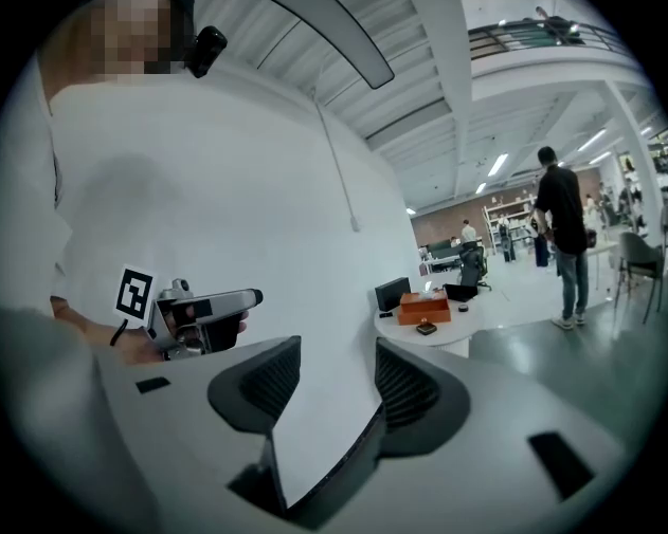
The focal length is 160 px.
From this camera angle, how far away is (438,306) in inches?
27.91

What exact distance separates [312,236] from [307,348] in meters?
0.489

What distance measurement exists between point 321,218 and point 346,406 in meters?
0.991

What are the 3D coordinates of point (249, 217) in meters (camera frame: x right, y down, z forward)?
(-0.300, -0.175, 0.512)

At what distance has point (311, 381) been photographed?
0.571 meters

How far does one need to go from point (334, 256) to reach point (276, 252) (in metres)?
0.326

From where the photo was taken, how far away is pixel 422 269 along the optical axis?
256.1cm

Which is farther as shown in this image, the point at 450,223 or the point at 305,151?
the point at 450,223

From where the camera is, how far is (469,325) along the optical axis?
0.502 metres

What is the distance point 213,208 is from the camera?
418mm

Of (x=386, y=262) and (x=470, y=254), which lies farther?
(x=470, y=254)

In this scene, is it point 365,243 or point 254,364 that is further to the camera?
point 365,243

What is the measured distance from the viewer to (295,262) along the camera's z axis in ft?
2.080

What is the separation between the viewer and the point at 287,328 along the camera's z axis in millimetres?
549

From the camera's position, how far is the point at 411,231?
2413 mm

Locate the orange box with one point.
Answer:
(423,309)

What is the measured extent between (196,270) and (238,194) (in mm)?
300

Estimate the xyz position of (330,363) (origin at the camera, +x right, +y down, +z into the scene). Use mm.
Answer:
(-14, 438, 665)
